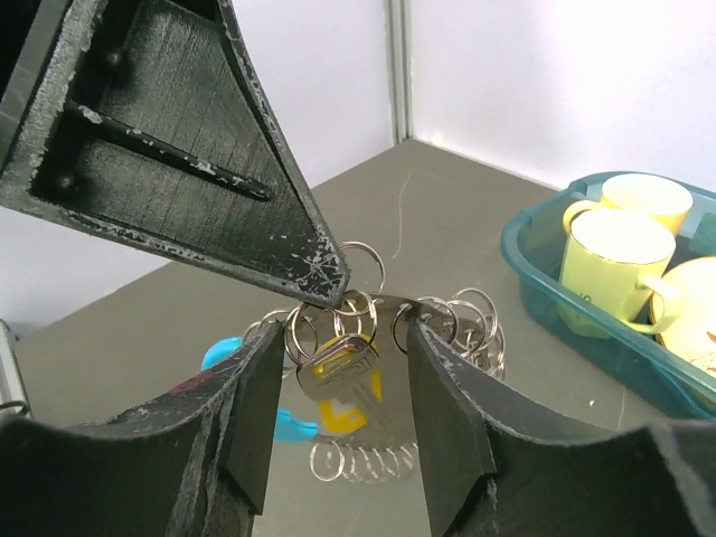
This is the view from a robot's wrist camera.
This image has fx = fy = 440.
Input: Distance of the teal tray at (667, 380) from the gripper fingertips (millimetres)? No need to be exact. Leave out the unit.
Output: 331
